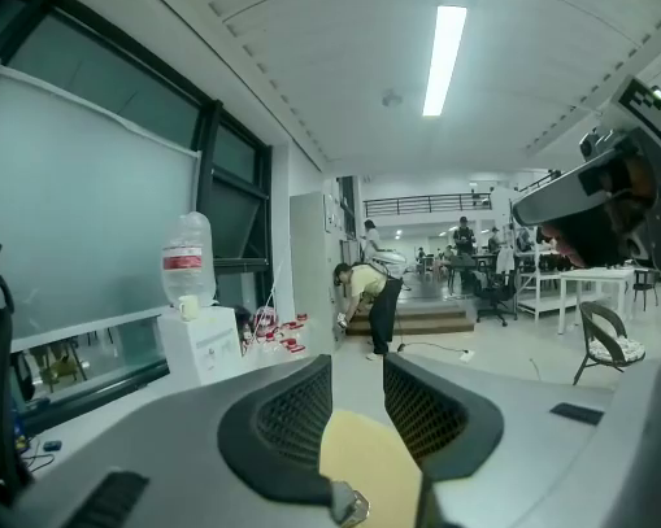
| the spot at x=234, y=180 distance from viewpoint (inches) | 65.2 |
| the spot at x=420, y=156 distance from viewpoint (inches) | 108.2 |
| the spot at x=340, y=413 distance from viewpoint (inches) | 14.8 |
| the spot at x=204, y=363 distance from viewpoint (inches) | 30.2 |
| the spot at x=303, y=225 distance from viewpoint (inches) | 82.5 |
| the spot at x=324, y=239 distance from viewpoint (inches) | 80.0 |
